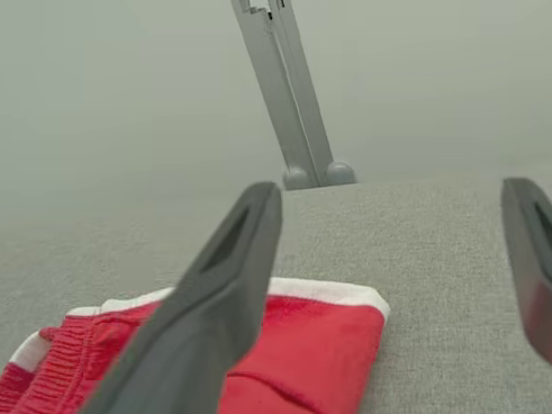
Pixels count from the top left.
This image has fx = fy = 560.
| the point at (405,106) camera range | 70.7 cm |
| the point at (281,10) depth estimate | 69.3 cm |
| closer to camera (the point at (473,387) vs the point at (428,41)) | the point at (473,387) |
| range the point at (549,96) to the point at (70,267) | 55.2 cm |
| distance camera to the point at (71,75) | 84.3 cm |
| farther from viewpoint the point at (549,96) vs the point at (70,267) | the point at (549,96) |
